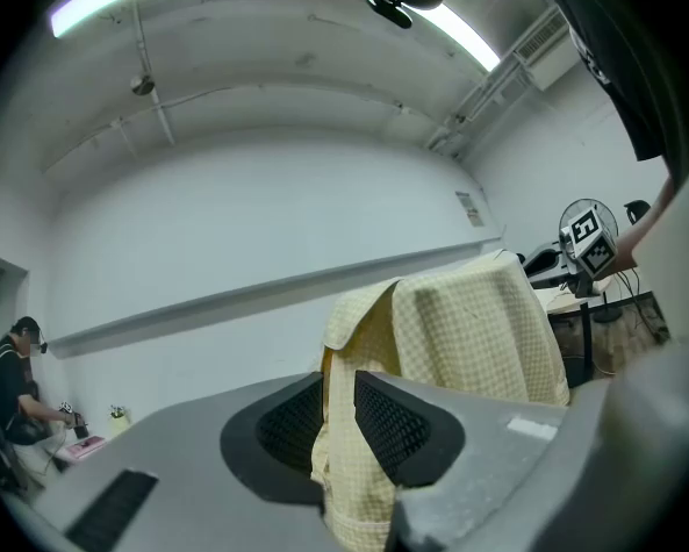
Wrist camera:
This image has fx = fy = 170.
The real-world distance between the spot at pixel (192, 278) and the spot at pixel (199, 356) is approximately 503mm.
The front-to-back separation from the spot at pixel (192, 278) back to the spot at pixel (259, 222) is 245mm.
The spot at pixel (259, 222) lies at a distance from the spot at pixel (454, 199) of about 2431mm.
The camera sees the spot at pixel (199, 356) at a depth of 858mm.
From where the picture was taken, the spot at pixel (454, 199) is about 2119mm away.
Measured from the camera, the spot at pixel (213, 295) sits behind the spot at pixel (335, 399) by 804mm.
